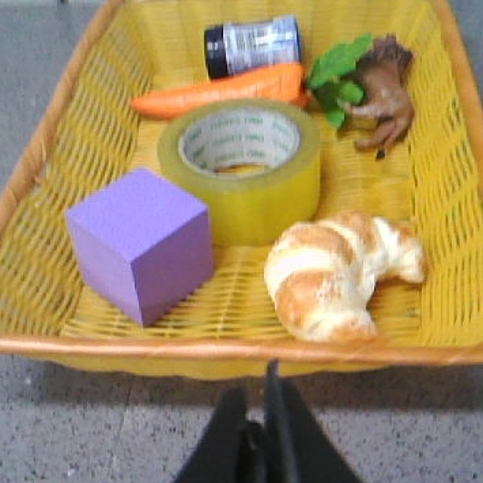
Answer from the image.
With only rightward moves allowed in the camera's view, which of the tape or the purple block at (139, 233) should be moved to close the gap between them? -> the purple block
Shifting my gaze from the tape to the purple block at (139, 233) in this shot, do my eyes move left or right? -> left
